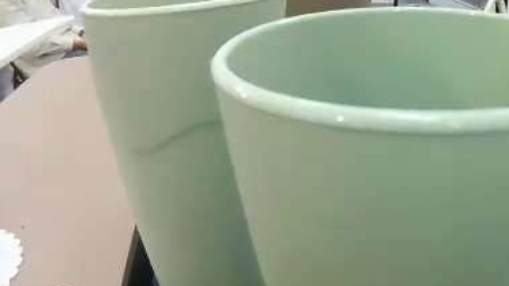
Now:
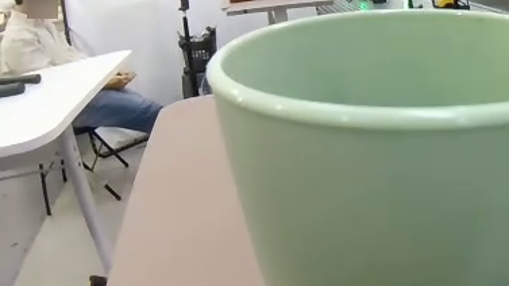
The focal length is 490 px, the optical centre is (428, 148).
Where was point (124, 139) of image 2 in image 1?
hidden
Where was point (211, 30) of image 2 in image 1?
hidden
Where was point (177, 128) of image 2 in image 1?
[39, 81]
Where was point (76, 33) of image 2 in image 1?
out of view
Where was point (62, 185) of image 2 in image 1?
hidden
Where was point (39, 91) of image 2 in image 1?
out of view
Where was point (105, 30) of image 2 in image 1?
out of view
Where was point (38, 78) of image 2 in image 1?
out of view
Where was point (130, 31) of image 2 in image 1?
out of view
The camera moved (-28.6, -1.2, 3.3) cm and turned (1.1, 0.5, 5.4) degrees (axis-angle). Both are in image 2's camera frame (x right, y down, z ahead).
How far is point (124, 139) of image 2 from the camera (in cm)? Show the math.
In image 1: hidden, so can't triangulate
Depth: about 257.7 cm
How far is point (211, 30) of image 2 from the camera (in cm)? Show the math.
In image 1: hidden, so can't triangulate
Depth: about 259.5 cm
